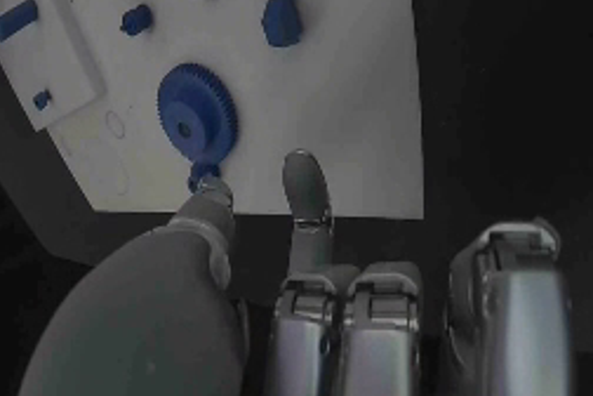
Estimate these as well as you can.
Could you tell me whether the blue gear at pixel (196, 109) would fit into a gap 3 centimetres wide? No.
